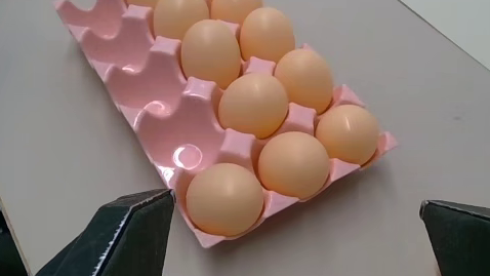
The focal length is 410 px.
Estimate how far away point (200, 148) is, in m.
0.240
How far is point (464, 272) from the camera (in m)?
0.085
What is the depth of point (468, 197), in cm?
25.9
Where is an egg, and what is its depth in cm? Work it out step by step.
Location: (226, 193)
Edges: (186, 200), (262, 200)
Apparent size = 262 − 186 = 76 px
Physical size ≈ 3.9 cm
Depth = focal length × physical size ÷ apparent size = 410 × 3.9 ÷ 76 = 21.0 cm
